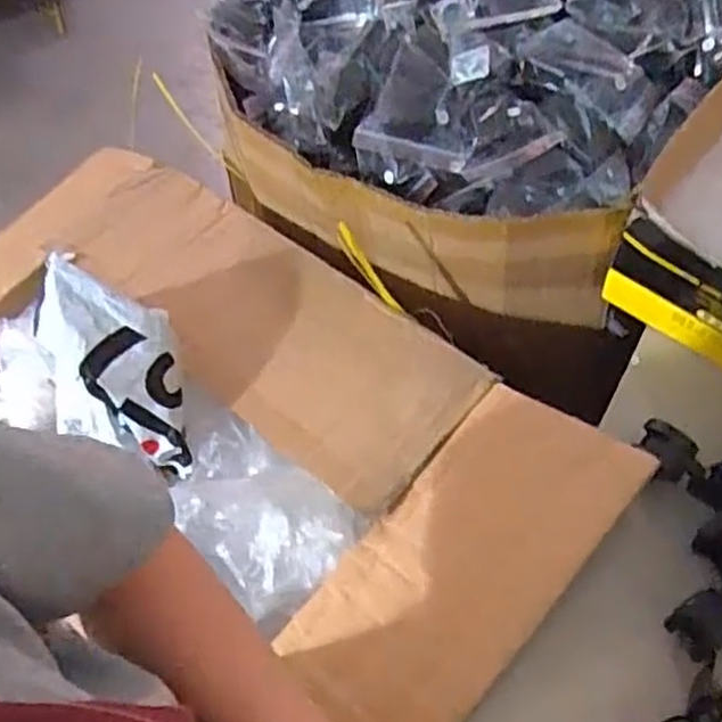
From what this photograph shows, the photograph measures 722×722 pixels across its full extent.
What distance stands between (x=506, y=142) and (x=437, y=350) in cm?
18.4

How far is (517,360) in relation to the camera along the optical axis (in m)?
0.784

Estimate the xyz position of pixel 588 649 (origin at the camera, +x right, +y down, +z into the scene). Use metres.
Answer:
(0.157, 0.199, 0.502)

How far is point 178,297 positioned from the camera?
756 millimetres

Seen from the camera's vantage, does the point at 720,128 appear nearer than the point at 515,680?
No

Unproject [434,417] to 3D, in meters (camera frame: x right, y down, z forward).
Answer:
(0.062, 0.048, 0.636)

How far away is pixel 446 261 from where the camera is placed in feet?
2.311

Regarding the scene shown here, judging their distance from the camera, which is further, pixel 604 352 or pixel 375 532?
pixel 604 352

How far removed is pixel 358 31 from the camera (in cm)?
74.7

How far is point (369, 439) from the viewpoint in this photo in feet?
2.097

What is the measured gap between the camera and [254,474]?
2.157 ft

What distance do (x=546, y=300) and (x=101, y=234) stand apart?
0.464m

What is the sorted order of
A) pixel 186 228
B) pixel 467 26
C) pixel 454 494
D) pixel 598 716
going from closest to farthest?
pixel 598 716
pixel 454 494
pixel 467 26
pixel 186 228

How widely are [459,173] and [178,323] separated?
293mm

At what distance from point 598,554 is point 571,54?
444mm

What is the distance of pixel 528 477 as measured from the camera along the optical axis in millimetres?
568

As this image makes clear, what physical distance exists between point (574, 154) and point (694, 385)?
225 mm

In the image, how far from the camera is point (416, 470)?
2.022 ft

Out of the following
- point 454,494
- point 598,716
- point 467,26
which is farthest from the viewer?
point 467,26

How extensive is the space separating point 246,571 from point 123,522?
325 millimetres

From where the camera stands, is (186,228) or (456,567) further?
(186,228)

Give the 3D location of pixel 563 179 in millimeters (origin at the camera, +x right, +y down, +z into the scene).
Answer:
(177, -156, 676)

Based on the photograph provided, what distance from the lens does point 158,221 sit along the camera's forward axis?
0.842 m
